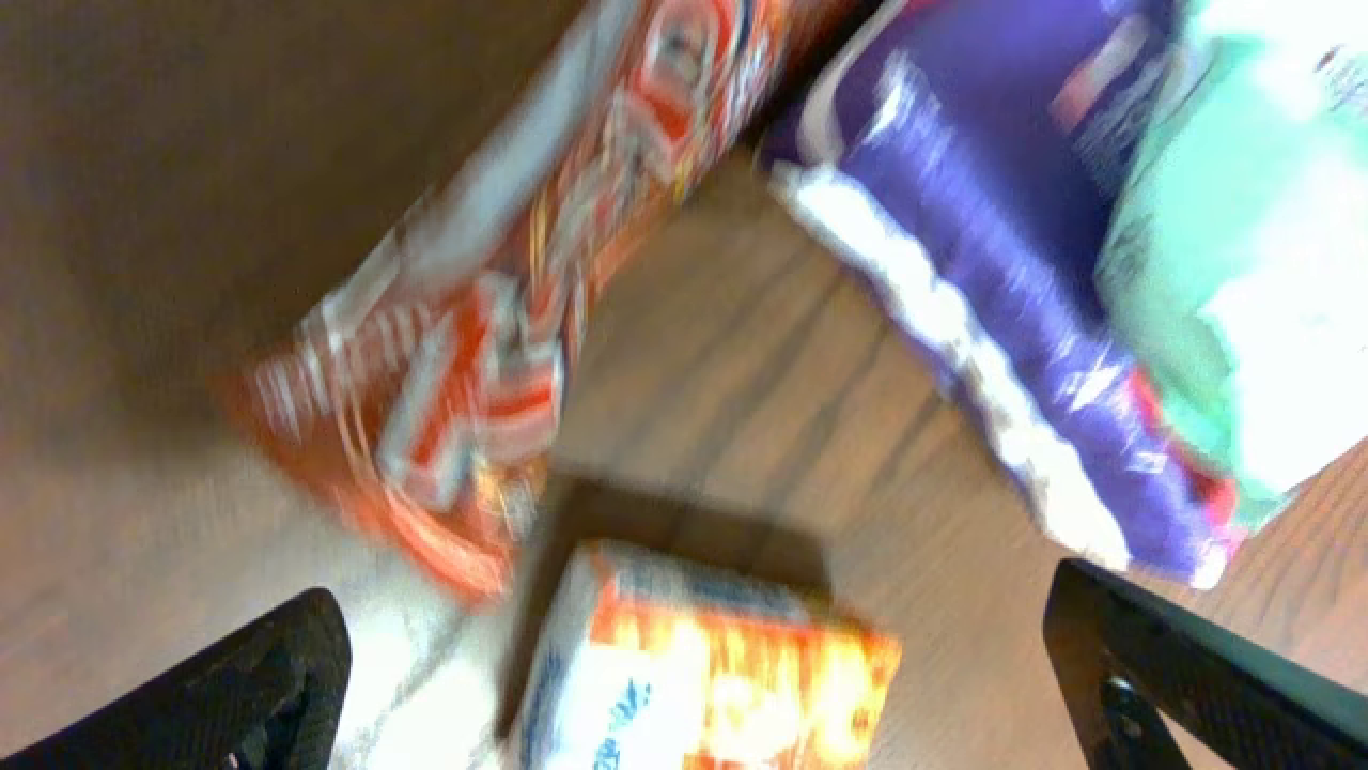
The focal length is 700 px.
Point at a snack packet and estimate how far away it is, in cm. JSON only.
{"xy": [706, 672], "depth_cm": 13.5}
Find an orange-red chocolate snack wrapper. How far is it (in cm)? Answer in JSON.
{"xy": [400, 405], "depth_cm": 10.1}
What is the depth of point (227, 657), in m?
0.073
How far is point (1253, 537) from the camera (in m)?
0.239
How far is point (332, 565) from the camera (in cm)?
13.1
